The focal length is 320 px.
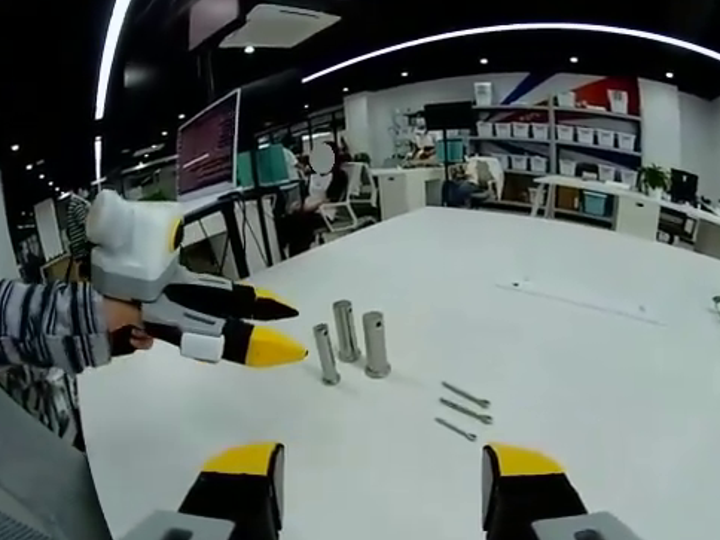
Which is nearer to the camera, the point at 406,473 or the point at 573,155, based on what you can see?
the point at 406,473

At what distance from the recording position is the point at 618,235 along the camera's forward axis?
71.2 cm

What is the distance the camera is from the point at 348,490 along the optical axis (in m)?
0.179

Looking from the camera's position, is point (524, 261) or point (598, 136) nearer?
point (524, 261)

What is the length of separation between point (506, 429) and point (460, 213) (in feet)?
2.981

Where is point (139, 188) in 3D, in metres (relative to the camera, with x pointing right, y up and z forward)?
(-3.611, 1.472, 4.158)

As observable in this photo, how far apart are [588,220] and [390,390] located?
4623mm

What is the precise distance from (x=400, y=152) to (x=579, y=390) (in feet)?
18.932

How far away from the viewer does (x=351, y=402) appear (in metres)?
0.267

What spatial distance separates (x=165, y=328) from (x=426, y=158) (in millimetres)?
4624

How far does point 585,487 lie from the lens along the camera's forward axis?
0.139 meters

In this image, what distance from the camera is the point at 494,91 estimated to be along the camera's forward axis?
15.110ft

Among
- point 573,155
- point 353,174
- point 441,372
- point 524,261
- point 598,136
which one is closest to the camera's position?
point 441,372

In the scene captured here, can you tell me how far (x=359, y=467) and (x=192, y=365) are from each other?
10.15 inches

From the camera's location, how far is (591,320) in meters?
0.336

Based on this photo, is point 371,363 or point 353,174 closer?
point 371,363

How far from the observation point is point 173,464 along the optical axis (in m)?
0.198

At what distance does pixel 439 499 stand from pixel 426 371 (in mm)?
143

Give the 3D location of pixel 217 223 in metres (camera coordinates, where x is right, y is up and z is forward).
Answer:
(-0.913, 0.318, 1.886)

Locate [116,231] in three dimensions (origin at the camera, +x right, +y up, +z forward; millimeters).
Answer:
(-162, 32, 164)

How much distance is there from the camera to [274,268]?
2.165ft

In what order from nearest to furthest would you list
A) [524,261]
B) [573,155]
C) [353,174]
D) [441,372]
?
[441,372] < [524,261] < [353,174] < [573,155]

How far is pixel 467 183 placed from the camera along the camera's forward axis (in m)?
3.873
